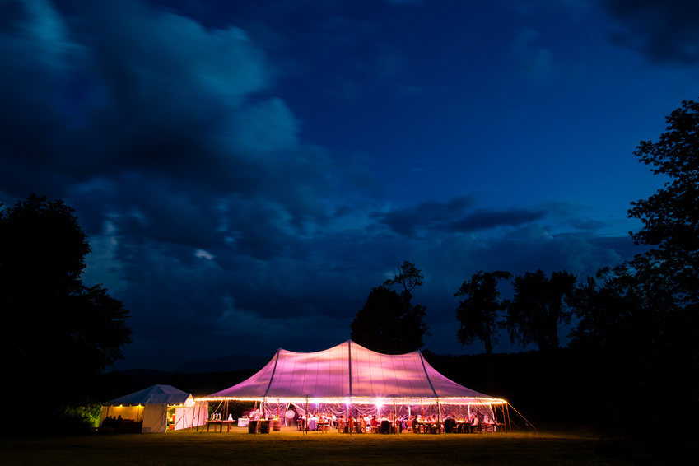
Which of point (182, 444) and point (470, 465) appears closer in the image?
point (470, 465)

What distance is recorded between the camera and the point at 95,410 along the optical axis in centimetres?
2461

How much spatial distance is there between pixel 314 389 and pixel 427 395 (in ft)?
15.3

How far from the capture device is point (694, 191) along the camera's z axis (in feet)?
46.2

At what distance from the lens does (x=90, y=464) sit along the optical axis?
9492mm

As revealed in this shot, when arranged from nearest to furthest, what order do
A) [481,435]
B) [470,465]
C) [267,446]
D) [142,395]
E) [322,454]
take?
[470,465] → [322,454] → [267,446] → [481,435] → [142,395]

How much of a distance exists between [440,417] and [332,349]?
5970 millimetres

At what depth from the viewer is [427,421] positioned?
20375 mm

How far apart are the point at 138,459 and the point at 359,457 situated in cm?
472

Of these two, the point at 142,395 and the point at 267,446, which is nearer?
the point at 267,446

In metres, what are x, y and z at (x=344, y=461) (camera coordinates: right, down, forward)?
(-0.10, 4.59, 9.65)

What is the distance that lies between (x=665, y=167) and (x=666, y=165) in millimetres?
54

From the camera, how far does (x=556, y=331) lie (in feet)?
112

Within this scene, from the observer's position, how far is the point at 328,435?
18562 millimetres

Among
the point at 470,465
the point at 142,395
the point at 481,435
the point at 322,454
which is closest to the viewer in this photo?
the point at 470,465

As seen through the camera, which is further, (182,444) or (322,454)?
(182,444)

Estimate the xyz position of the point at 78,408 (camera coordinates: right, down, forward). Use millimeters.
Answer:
(-13453, 8730, 23844)

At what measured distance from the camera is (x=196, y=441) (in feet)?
50.4

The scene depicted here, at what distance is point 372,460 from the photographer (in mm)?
9867

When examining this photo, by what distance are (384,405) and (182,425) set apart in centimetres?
1081

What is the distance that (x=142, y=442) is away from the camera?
1566cm

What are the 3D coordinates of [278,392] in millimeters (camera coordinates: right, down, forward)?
(-2940, 6616, 19938)

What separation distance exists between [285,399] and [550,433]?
11.0 meters
